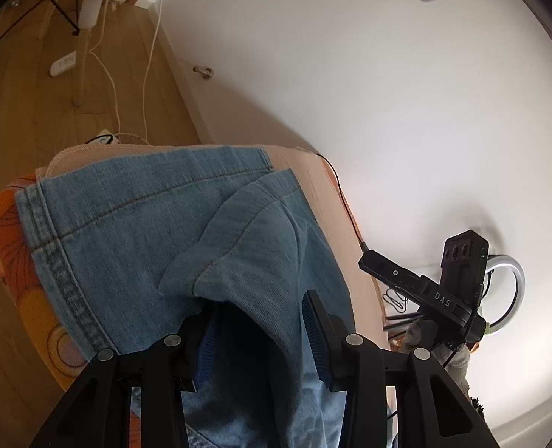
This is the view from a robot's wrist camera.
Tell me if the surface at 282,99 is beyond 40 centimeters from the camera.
Yep.

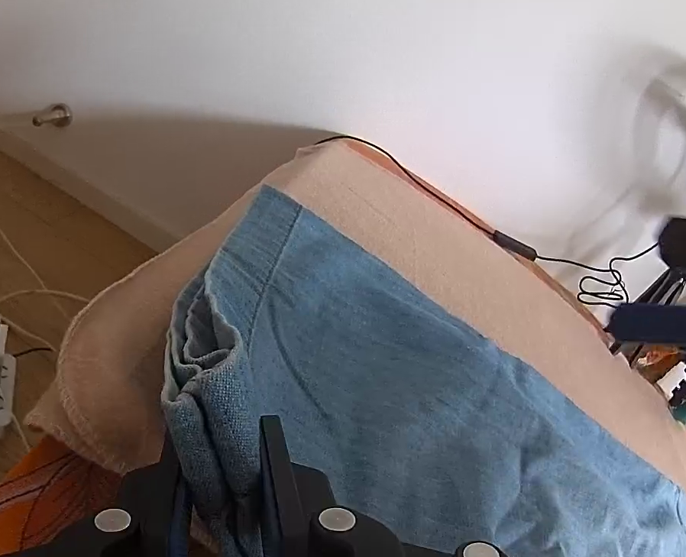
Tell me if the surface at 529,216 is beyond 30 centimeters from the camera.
Yep.

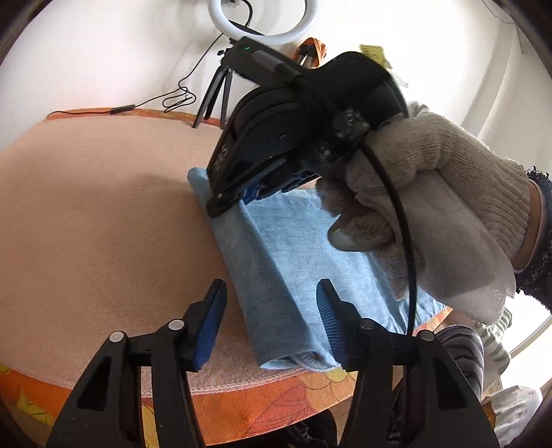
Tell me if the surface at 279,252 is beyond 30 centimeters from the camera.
Nope.

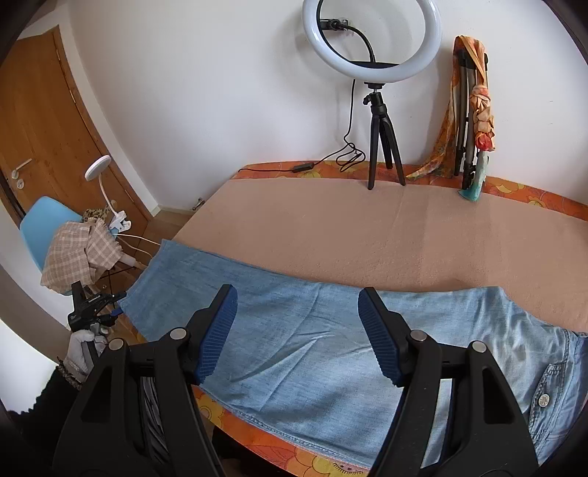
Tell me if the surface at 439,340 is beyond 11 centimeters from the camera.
Yep.

